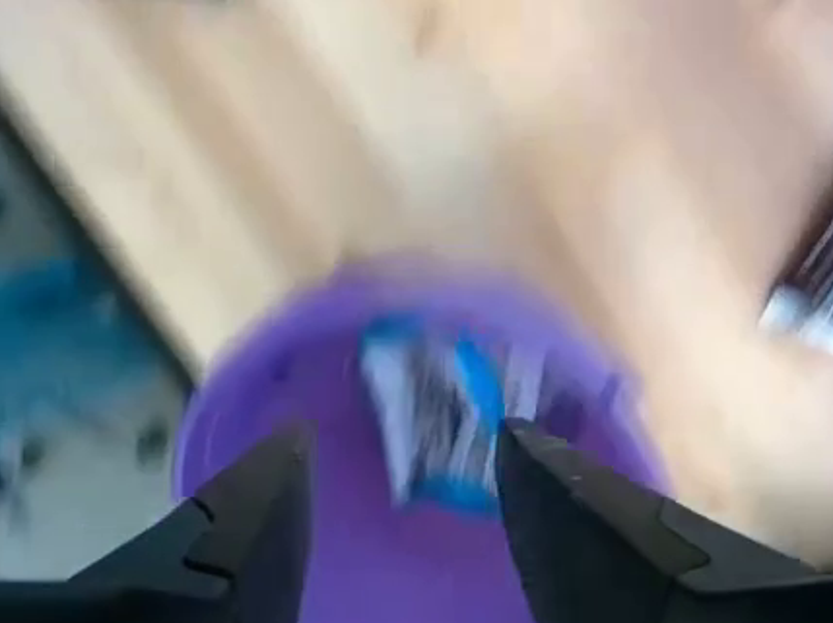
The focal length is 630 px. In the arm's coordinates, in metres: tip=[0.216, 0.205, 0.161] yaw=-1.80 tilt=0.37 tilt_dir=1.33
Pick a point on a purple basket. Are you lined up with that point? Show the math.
Purple basket: pixel (404, 507)
Where the gripper would land: (538, 260)
Error right in the image: about -0.042 m
Error up in the image: about -0.104 m
Image right, in the arm's axes = (cos(yaw), sin(yaw)) = (cos(-1.80), sin(-1.80)) = (-0.227, -0.974)
Image up, in the arm's axes = (-sin(yaw), cos(yaw)) = (0.974, -0.227)
Move = error right * image right + error up * image up = -0.042 * (-0.227, -0.974) + (-0.104) * (0.974, -0.227) = (-0.092, 0.065) m
Target = tip + move = (0.216, 0.205) + (-0.092, 0.065) = (0.124, 0.270) m
Distance to move = sqrt((-0.092)^2 + 0.065^2) = 0.113 m
Lined up (within 0.02 m)? 0.113 >= 0.02, so no
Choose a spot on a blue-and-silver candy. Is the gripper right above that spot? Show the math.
Blue-and-silver candy: pixel (435, 420)
Where the gripper would land: (538, 260)
Error right in the image: about -0.033 m
Error up in the image: about -0.066 m
Image right, in the arm's axes = (cos(yaw), sin(yaw)) = (cos(-1.80), sin(-1.80)) = (-0.227, -0.974)
Image up, in the arm's axes = (-sin(yaw), cos(yaw)) = (0.974, -0.227)
Move = error right * image right + error up * image up = -0.033 * (-0.227, -0.974) + (-0.066) * (0.974, -0.227) = (-0.057, 0.047) m
Target = tip + move = (0.216, 0.205) + (-0.057, 0.047) = (0.159, 0.252) m
Distance to move = sqrt((-0.057)^2 + 0.047^2) = 0.074 m
Lined up (within 0.02 m)? 0.074 >= 0.02, so no
